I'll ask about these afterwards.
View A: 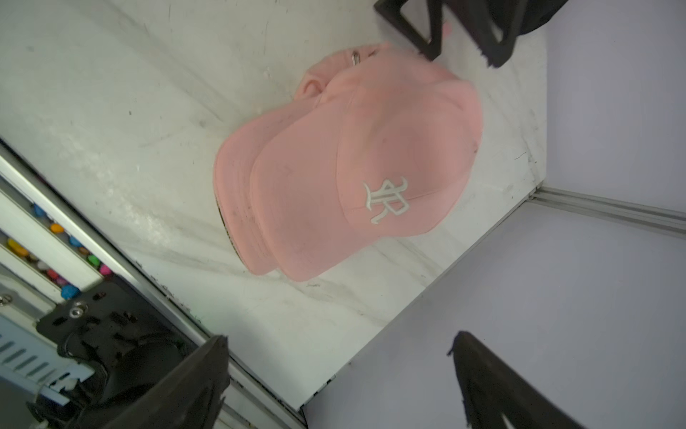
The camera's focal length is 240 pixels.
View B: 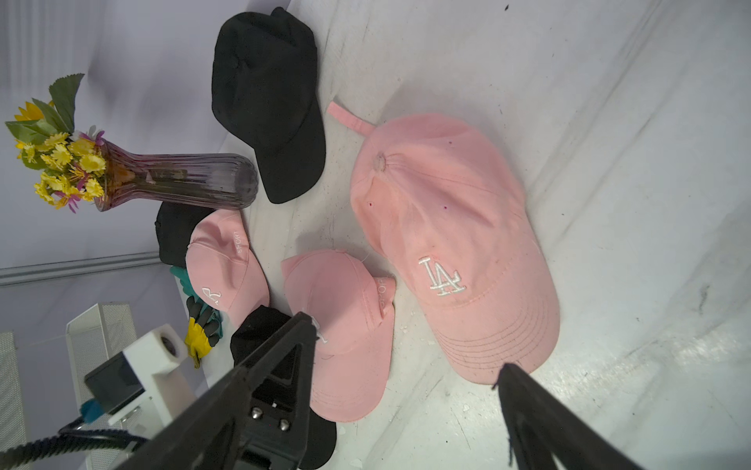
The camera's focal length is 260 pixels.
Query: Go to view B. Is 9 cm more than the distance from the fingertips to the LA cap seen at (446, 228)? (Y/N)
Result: N
